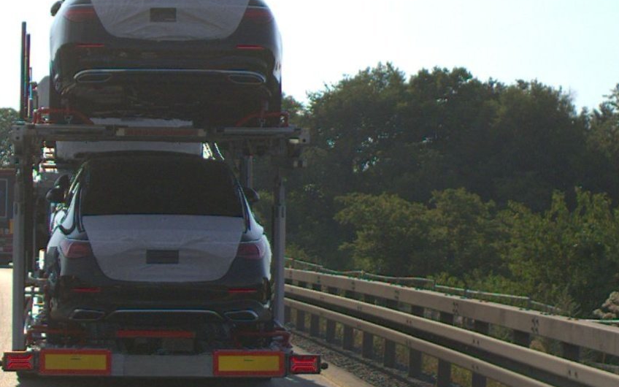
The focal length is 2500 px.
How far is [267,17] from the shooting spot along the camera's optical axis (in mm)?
19279

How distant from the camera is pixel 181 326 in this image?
2115cm

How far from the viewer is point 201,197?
63.9 ft

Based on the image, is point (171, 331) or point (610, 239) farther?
point (610, 239)

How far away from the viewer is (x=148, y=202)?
68.7ft

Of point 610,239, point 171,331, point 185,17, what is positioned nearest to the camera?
point 185,17

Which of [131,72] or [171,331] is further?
[171,331]

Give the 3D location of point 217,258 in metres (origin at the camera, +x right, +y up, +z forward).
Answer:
(-0.71, -0.50, 19.22)

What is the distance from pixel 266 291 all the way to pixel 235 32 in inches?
78.8

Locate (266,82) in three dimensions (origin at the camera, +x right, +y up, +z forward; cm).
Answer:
(-33, 86, 1940)

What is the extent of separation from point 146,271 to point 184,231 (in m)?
0.43

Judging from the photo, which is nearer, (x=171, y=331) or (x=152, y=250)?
(x=152, y=250)

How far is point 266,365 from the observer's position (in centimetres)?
1949

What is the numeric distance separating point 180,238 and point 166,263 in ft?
0.72

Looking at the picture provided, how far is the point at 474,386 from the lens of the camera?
78.9 feet

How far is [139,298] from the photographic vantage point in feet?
68.8

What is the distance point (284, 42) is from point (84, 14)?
157 cm

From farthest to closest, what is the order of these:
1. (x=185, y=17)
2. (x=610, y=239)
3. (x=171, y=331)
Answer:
(x=610, y=239)
(x=171, y=331)
(x=185, y=17)

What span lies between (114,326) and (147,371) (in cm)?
219

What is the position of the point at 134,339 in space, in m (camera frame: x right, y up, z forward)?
(-1.44, -1.19, 20.51)

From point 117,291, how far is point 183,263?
56 cm

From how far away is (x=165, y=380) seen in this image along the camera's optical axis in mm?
19415

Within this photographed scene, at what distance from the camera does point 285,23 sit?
19.5 m
